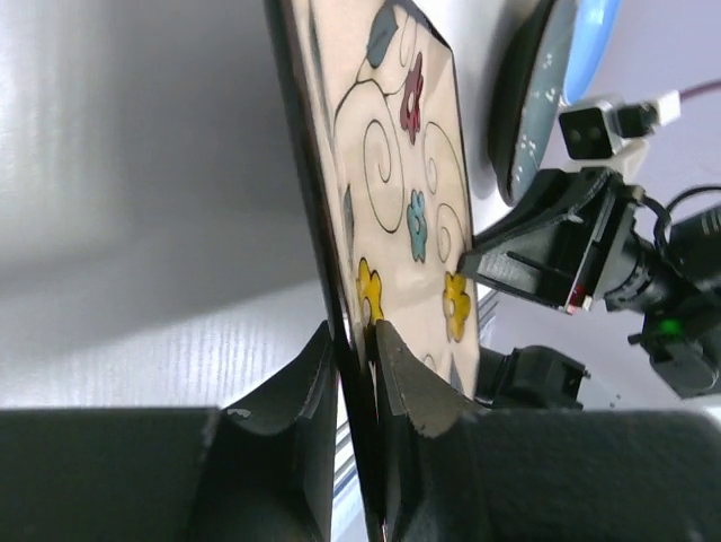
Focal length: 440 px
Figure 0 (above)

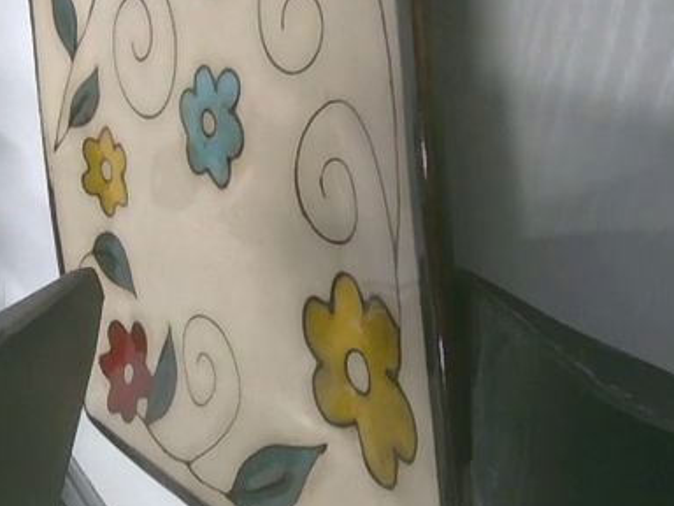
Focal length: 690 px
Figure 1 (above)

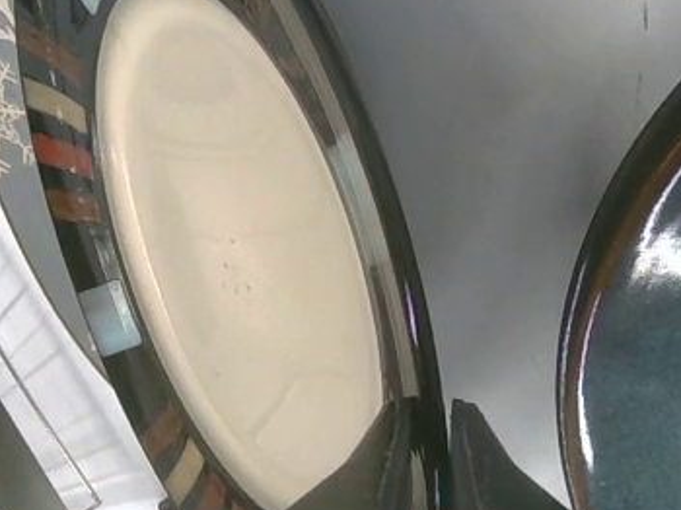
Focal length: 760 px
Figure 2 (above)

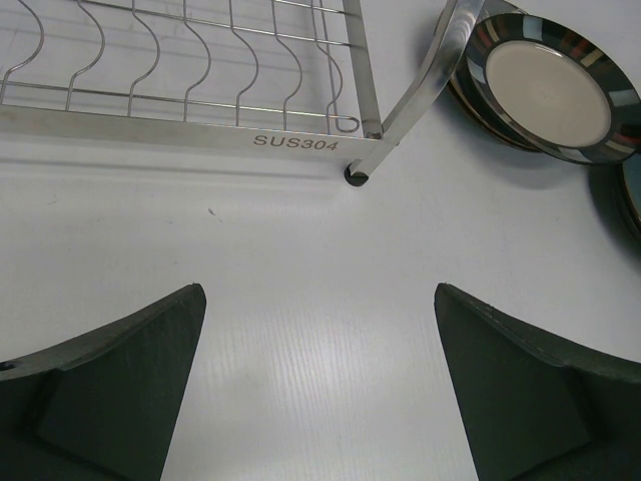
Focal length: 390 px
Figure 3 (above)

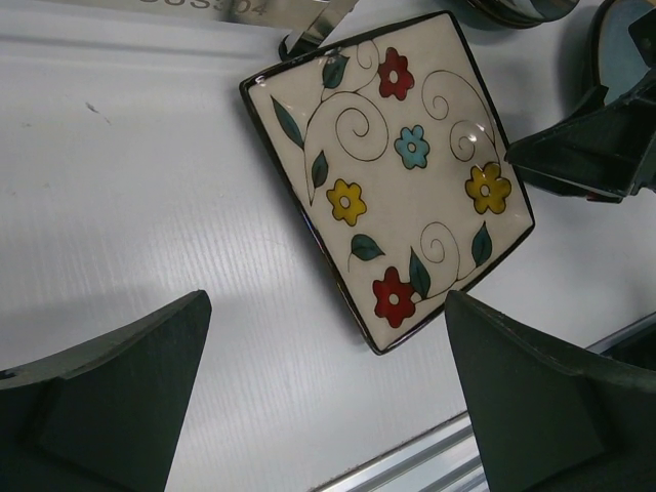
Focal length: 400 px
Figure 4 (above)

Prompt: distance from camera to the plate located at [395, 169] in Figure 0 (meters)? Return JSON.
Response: {"value_m": 0.184}

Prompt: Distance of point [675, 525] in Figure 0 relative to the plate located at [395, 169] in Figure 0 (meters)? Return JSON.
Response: {"value_m": 0.167}

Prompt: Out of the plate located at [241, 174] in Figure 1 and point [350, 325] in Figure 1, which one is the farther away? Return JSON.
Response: {"value": "plate located at [241, 174] in Figure 1"}

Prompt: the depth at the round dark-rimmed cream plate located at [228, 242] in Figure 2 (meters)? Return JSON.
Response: {"value_m": 0.243}

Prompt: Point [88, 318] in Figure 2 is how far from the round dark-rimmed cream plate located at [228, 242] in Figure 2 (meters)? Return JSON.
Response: {"value_m": 0.078}

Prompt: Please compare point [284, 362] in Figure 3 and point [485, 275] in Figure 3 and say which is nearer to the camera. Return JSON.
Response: {"value": "point [284, 362] in Figure 3"}

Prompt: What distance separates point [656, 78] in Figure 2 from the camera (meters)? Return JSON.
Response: {"value_m": 0.158}

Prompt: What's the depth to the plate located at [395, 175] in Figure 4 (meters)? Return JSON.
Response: {"value_m": 0.317}

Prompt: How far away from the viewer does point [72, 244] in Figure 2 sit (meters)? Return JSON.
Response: {"value_m": 0.286}

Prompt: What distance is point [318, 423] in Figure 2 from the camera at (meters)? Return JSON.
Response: {"value_m": 0.241}

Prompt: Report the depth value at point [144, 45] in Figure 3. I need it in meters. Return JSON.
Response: {"value_m": 0.348}

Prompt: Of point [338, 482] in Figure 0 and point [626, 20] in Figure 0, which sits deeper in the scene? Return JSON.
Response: {"value": "point [626, 20] in Figure 0"}

